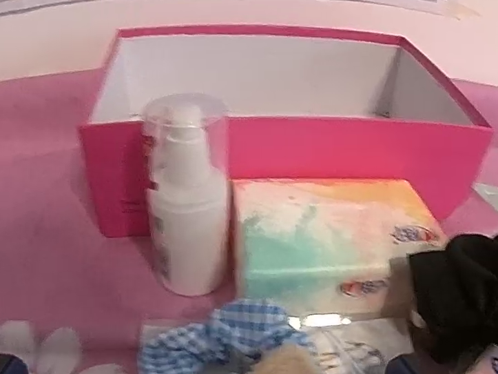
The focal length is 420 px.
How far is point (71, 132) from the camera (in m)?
0.418
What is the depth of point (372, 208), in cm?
23.3
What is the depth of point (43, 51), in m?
0.406
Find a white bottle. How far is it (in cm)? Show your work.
Pixel: (189, 196)
Opposite edges: (147, 196), (229, 196)
Size in the image = 229 - 147 = 82 px
Real size ≈ 4.4 cm
Distance from the camera = focal length × real size / size in the image = 420 × 4.4 / 82 = 22.5 cm
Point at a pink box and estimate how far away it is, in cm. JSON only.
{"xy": [319, 103], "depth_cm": 41.1}
